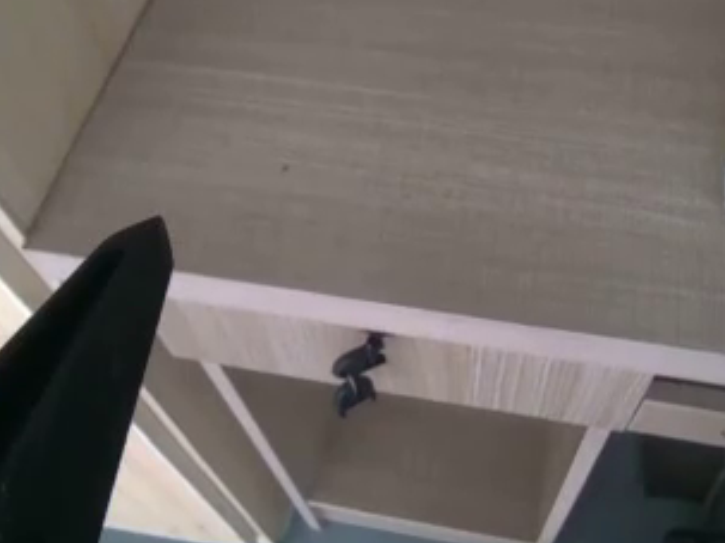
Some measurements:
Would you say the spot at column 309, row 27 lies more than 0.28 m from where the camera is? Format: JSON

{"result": true}

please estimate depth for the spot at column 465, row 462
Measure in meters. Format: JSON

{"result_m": 0.905}

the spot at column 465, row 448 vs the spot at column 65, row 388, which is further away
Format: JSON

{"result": "spot at column 465, row 448"}

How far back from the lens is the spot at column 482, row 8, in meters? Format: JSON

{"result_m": 0.458}

